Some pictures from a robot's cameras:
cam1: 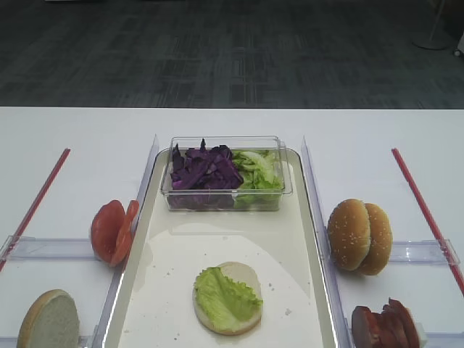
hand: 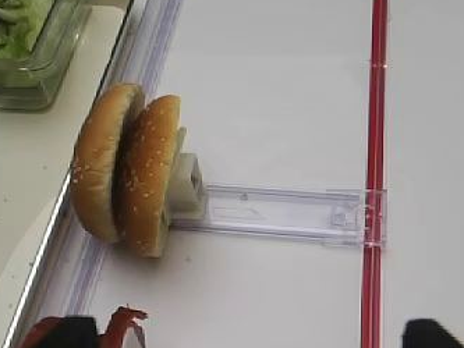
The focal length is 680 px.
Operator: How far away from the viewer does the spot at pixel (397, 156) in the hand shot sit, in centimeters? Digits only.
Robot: 41.8
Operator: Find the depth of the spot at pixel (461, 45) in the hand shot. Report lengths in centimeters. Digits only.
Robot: 46.4
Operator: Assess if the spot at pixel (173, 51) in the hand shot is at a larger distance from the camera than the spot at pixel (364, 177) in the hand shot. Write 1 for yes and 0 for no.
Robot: 1
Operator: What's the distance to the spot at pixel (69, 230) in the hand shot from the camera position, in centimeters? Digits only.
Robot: 42.2
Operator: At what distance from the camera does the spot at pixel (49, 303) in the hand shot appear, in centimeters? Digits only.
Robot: 39.5
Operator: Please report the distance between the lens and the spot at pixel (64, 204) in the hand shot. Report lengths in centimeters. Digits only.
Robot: 41.4
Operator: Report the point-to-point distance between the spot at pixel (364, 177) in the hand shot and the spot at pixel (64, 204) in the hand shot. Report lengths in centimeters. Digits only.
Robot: 18.3
